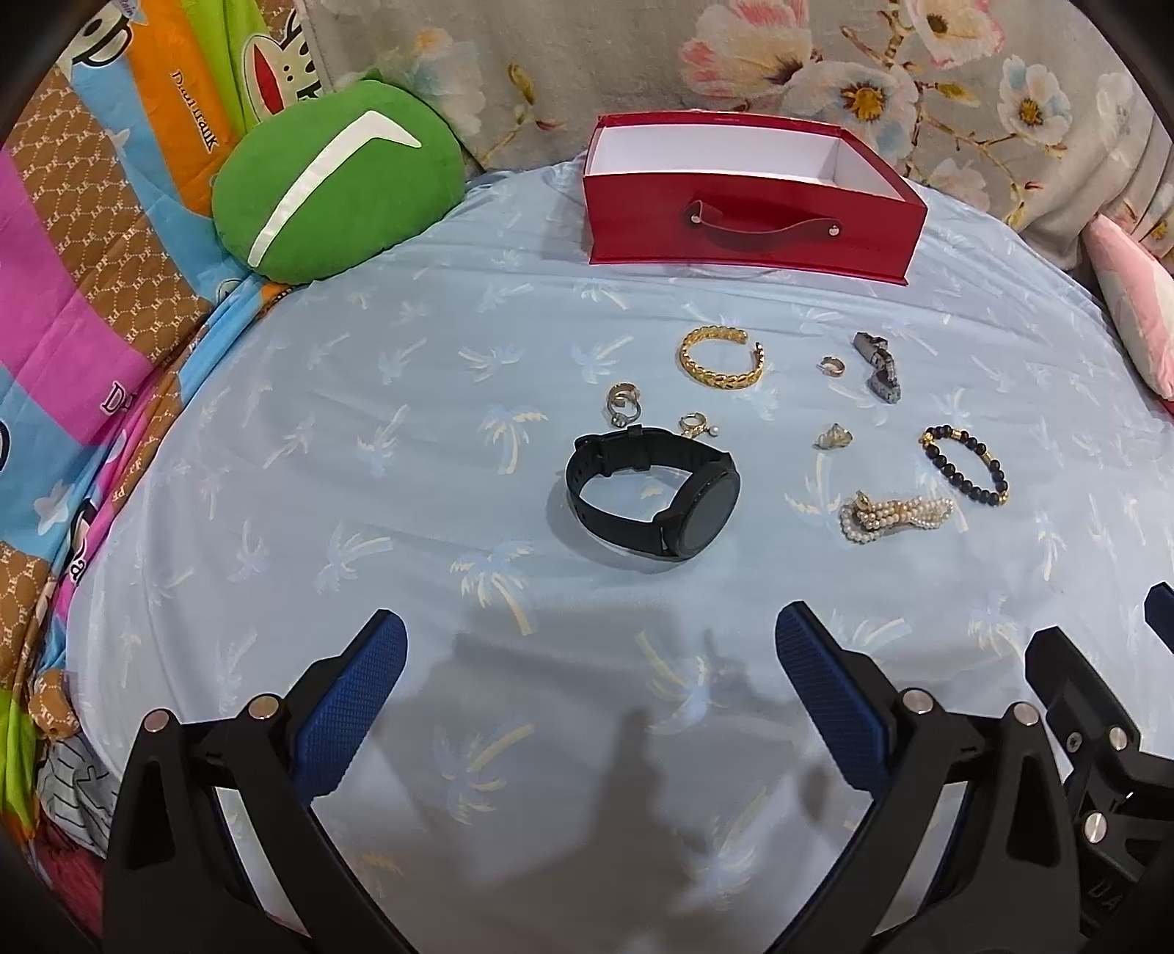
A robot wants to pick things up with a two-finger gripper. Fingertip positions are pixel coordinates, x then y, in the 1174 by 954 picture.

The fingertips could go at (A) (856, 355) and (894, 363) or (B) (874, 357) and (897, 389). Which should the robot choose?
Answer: A

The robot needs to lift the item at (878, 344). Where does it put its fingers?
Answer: [[860, 363], [897, 369]]

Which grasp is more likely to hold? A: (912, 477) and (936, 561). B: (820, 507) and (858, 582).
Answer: A

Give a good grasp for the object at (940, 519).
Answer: [[903, 493], [914, 547]]

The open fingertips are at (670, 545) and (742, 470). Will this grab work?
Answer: No

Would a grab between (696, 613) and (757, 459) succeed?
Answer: No

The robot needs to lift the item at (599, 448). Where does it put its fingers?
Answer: [[558, 488], [743, 509]]

